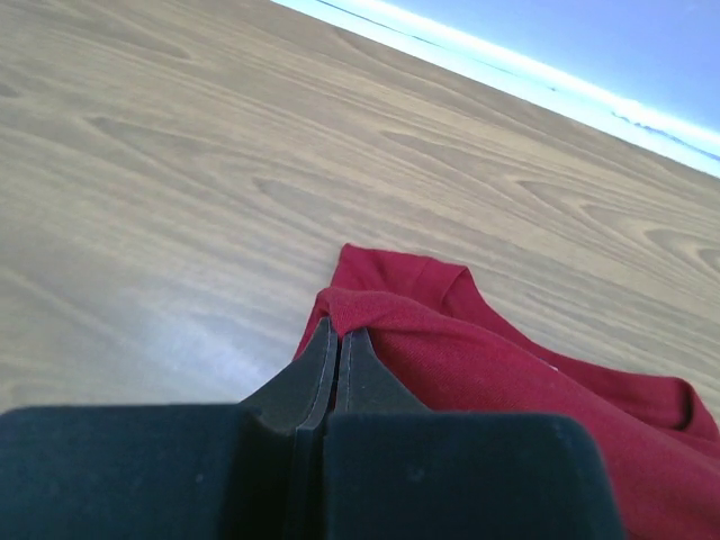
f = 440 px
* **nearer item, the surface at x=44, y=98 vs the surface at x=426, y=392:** the surface at x=426, y=392
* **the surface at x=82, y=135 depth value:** 28.9 cm
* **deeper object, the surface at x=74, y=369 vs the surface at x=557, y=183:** the surface at x=557, y=183
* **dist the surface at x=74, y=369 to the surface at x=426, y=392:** 20.7 cm
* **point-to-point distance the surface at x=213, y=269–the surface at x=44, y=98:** 17.3 cm
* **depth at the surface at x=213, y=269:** 26.8 cm
